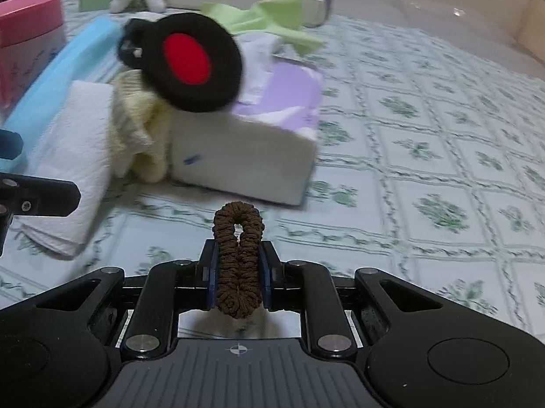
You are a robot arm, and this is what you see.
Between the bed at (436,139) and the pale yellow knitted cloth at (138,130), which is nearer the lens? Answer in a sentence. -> Of the two, the pale yellow knitted cloth at (138,130) and the bed, the one nearest the camera is the pale yellow knitted cloth.
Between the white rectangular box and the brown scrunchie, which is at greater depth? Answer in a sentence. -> Out of the white rectangular box and the brown scrunchie, the one further from the camera is the white rectangular box.
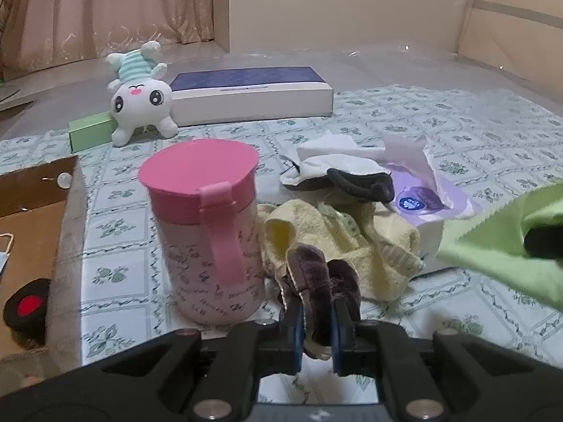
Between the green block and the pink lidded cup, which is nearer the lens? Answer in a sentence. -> Of the two, the pink lidded cup and the green block, the one nearest the camera is the pink lidded cup.
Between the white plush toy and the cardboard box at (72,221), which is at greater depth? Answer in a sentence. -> Out of the white plush toy and the cardboard box at (72,221), the one further from the camera is the white plush toy.
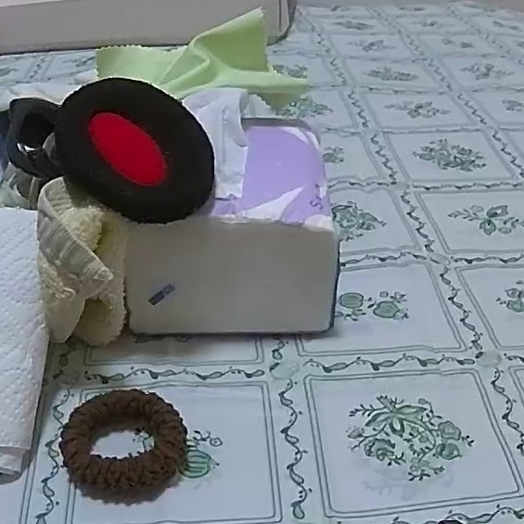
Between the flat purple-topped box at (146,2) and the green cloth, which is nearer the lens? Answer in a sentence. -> Of the two, the green cloth and the flat purple-topped box at (146,2), the one nearest the camera is the green cloth.
